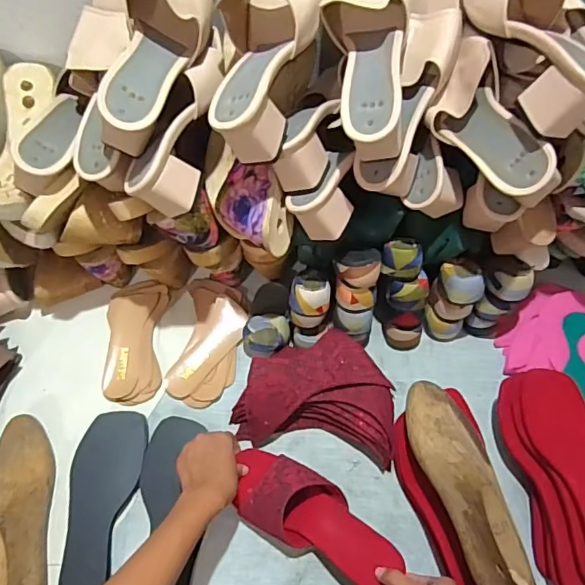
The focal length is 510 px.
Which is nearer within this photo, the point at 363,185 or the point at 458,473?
the point at 458,473

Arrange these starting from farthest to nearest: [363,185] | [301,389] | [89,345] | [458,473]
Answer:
[89,345]
[301,389]
[363,185]
[458,473]

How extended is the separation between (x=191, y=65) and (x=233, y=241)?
210 millimetres

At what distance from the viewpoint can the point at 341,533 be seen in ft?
1.828

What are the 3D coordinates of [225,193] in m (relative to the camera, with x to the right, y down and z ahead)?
(-0.077, -0.112, 0.588)

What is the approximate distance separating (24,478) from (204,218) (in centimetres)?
37.2

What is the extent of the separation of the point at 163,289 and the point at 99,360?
5.26 inches

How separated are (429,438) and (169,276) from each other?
1.295 ft

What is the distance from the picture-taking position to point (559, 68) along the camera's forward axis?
0.463 meters

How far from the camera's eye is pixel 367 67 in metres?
0.516

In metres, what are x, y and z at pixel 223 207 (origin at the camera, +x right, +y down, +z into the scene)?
(-0.078, -0.095, 0.581)

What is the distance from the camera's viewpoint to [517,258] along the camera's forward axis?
0.653 m

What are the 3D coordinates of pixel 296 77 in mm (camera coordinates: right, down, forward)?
(4, -242, 594)

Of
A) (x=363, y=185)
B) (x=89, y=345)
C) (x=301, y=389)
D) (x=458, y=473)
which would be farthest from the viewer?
(x=89, y=345)

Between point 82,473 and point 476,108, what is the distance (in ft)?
2.020

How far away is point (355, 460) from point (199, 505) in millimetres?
233

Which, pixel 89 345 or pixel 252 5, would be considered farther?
pixel 89 345

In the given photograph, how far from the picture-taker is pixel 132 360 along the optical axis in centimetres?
68.3

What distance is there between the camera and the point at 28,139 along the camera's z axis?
1.779 feet

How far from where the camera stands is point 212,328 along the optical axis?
69.2 centimetres

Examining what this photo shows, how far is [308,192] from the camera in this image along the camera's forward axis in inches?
21.76

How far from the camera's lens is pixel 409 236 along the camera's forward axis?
0.683 metres

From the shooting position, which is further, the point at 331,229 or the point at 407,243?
the point at 407,243
